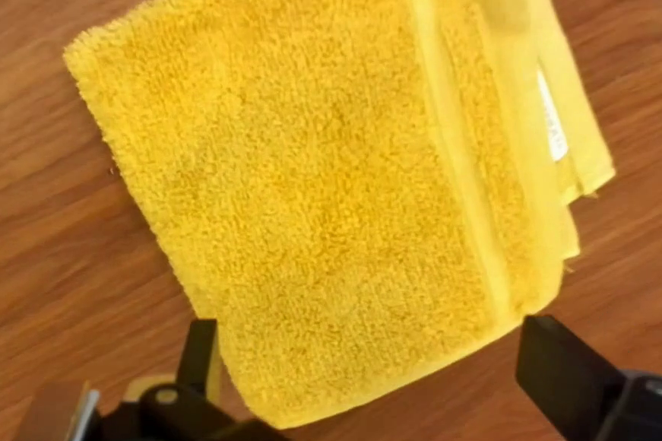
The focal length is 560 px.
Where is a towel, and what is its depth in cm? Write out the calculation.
Position in the image: (324, 130)
Edge pixels: (163, 249), (550, 57)
Size in pixels = √((550 − 163)² + (249 − 57)²) = 432 px
True size ≈ 18.2 cm
Depth = focal length × true size / size in pixels = 560 × 18.2 / 432 = 23.6 cm
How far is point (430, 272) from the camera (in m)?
0.254
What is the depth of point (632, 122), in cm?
25.4
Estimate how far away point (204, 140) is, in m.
0.228
